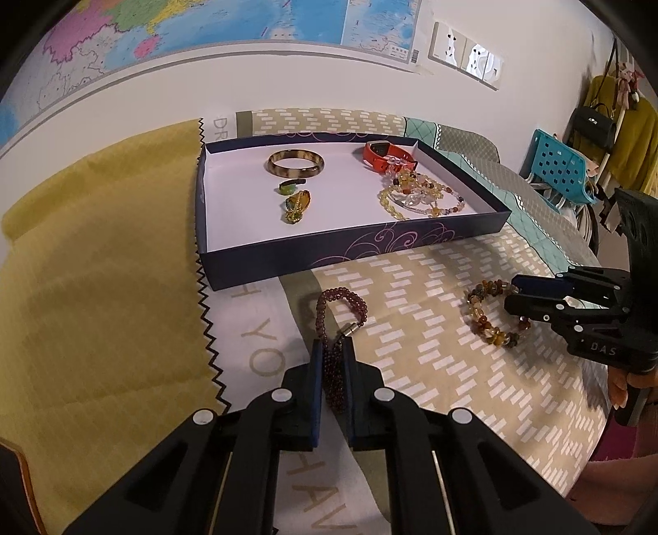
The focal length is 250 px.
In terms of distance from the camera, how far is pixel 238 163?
24.5cm

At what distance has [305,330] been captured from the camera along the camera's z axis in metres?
0.138

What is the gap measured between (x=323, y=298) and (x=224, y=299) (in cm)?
6.0

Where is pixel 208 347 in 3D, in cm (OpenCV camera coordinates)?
(-6.5, 3.4, 12.2)

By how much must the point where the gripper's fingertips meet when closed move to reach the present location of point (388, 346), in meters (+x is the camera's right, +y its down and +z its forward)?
(0.034, 0.000, 0.008)

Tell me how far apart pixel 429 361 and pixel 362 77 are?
41.5 cm

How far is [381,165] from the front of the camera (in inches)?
10.38

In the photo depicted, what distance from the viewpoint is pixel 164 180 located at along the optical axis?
22.7cm

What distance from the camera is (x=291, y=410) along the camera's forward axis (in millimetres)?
75

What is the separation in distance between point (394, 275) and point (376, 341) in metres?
0.055

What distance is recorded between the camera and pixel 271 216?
0.193 meters

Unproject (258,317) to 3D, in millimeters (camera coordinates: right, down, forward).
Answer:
(-41, 19, 138)

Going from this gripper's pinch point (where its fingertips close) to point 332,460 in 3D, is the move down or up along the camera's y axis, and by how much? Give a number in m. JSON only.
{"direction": "down", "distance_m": 0.045}

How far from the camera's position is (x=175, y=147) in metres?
0.256

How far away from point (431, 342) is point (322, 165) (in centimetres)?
20.7

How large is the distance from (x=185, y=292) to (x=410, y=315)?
5.64 inches

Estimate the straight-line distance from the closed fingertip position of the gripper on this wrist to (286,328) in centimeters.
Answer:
2.7

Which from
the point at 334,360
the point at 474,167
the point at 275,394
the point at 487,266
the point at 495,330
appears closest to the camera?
the point at 275,394

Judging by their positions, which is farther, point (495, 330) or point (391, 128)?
point (391, 128)

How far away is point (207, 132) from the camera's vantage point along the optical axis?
0.877 ft

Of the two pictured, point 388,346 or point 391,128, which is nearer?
point 388,346

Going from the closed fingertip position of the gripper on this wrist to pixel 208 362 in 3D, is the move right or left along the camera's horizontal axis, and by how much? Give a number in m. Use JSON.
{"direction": "left", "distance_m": 0.063}

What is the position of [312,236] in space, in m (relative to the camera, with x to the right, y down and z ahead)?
(-0.010, -0.028, 0.143)

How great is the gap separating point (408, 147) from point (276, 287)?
0.304 m

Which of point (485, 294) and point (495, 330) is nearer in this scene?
point (495, 330)

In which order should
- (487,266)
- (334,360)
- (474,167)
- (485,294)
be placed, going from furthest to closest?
(474,167) > (487,266) > (485,294) > (334,360)

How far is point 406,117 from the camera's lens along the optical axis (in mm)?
376
